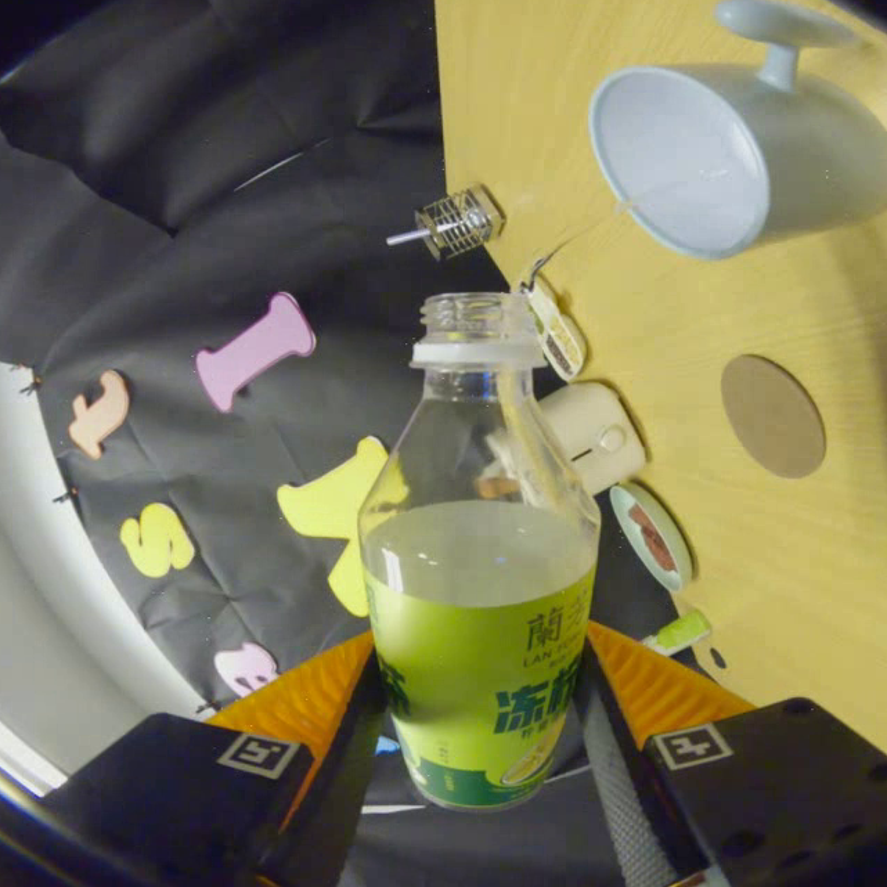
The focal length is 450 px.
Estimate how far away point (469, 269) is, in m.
0.729
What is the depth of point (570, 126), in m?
0.252
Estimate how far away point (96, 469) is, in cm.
82.5
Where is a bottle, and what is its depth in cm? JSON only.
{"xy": [476, 520], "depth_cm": 9.1}
